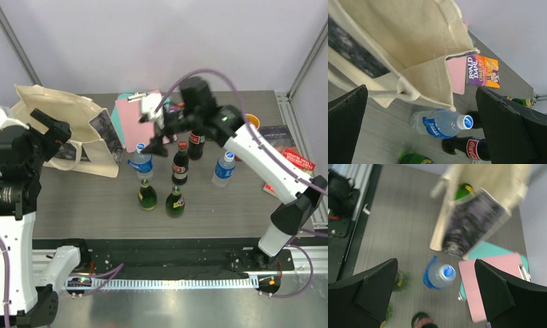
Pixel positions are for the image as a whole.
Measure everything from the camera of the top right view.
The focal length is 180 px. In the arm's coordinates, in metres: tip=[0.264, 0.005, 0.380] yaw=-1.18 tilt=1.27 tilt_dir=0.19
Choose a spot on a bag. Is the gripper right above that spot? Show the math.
Bag: pixel (381, 17)
Where the gripper would land: (341, 117)
Offset right in the image ≈ 0.039 m
Offset up in the image ≈ 0.237 m
Image right, in the arm's axes = (cos(yaw), sin(yaw)) = (cos(-1.18), sin(-1.18)) = (0.381, -0.925)
Image up, in the arm's axes = (-sin(yaw), cos(yaw)) = (0.925, 0.381)
Move = offset right × image right + offset up × image up = 0.039 × (0.381, -0.925) + 0.237 × (0.925, 0.381) = (0.234, 0.054) m
New position = tip + move = (0.264, 0.005) + (0.234, 0.054) = (0.498, 0.059) m
Length of the move = √(0.234² + 0.054²) = 0.240 m
Lined up (within 0.02 m)? 0.240 ≥ 0.02, so no
